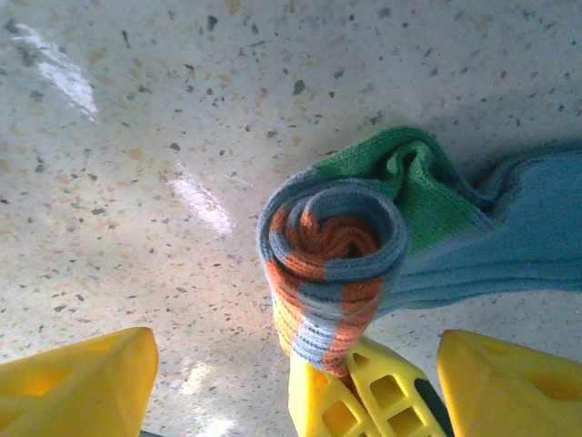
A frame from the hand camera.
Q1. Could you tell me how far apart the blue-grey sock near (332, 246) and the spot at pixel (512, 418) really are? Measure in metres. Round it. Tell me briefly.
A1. 0.05 m or so.

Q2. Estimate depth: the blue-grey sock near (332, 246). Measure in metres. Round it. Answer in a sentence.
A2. It's about 0.10 m away.

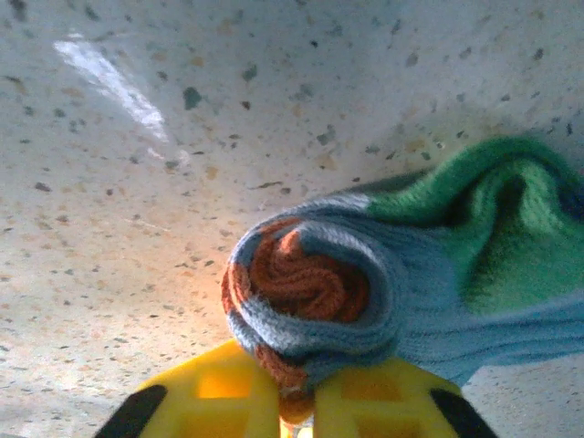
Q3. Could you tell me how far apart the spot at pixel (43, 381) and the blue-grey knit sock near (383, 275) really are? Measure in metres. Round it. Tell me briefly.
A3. 0.14 m or so.

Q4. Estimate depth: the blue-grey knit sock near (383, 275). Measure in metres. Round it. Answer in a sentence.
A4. It's about 0.07 m away.

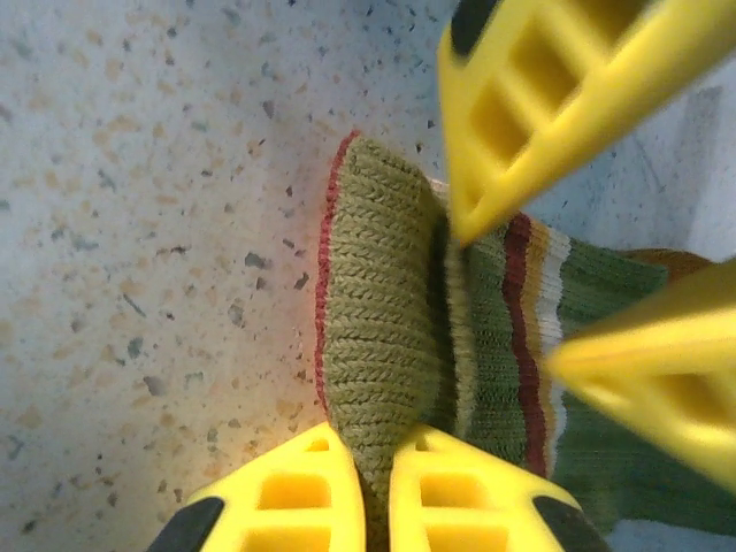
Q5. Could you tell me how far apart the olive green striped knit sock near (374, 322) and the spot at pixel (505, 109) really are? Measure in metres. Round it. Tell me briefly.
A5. 0.04 m or so.

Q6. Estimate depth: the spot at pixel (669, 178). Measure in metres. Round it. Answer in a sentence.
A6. It's about 0.20 m away.

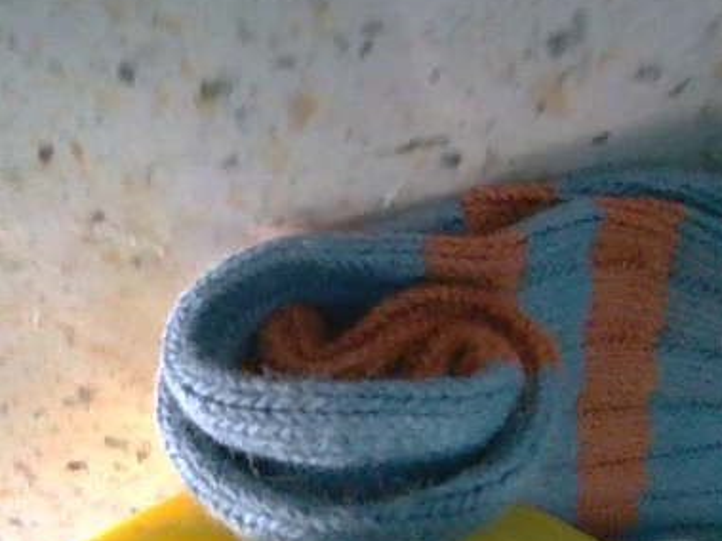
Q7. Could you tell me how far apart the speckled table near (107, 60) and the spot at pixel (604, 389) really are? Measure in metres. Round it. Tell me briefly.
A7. 0.07 m or so.

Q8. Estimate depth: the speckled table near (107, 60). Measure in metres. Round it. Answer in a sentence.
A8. It's about 0.06 m away.

